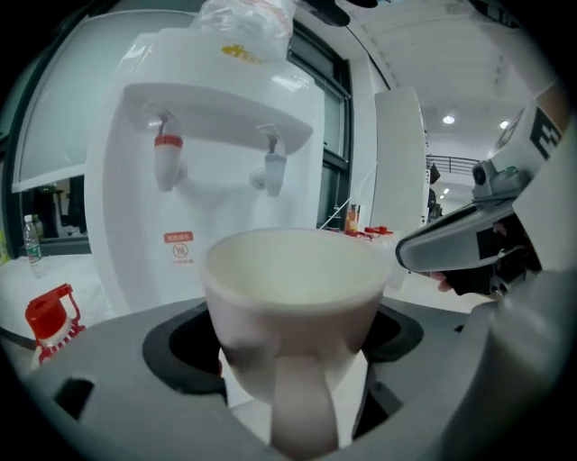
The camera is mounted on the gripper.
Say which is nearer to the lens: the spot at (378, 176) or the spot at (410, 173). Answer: the spot at (410, 173)
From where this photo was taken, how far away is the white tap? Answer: 17 centimeters
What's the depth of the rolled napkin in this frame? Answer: rolled napkin not found
